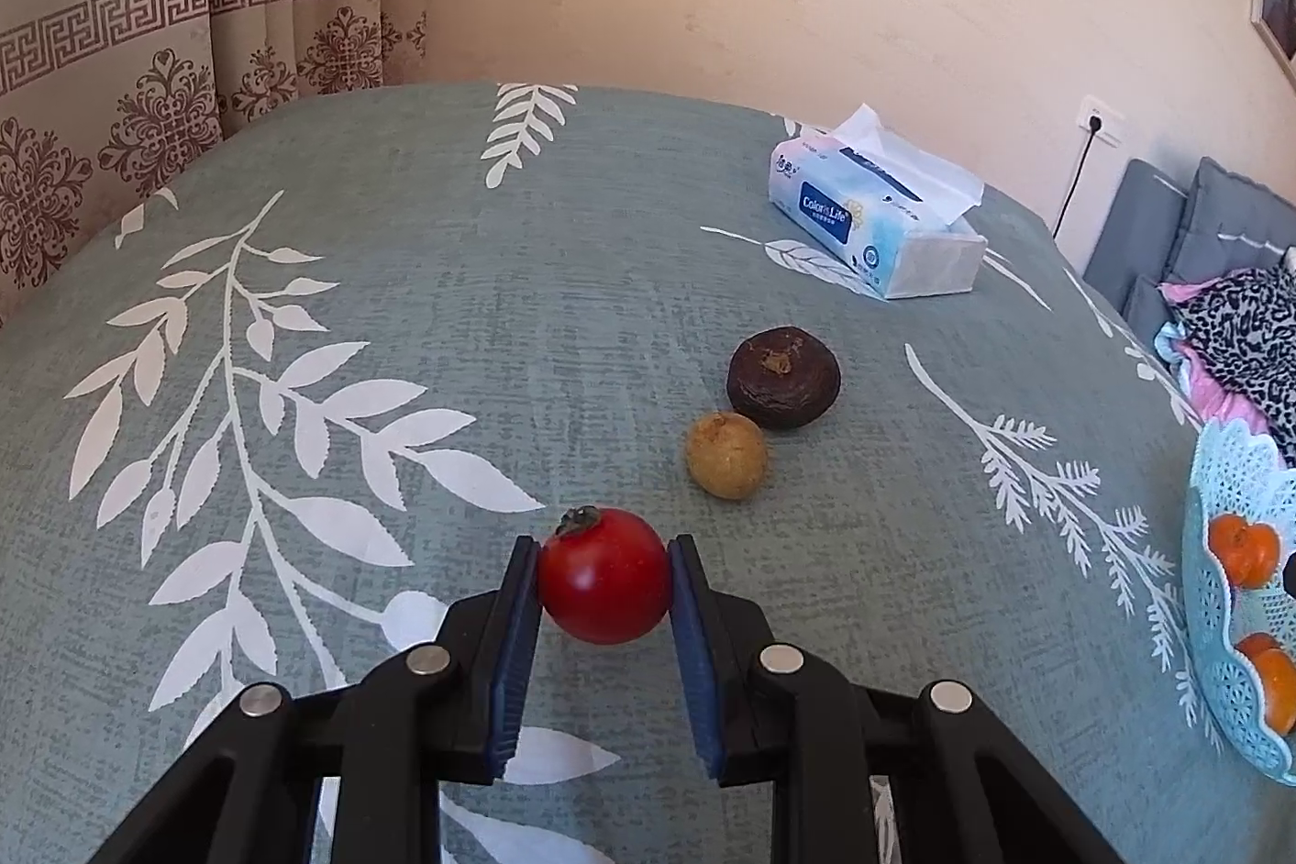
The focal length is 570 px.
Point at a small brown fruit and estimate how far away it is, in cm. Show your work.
Pixel: (725, 442)
Edges: (726, 412), (726, 499)
Size in the image = 499 − 412 = 87 px
True size ≈ 2.7 cm
Depth = focal length × true size / size in the image = 570 × 2.7 / 87 = 17.7 cm
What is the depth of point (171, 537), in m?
0.14
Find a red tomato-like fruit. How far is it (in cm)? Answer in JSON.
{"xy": [602, 566], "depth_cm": 10.8}
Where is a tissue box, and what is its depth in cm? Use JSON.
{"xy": [851, 202], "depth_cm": 28.1}
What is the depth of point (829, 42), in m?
0.85
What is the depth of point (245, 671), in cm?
11.7
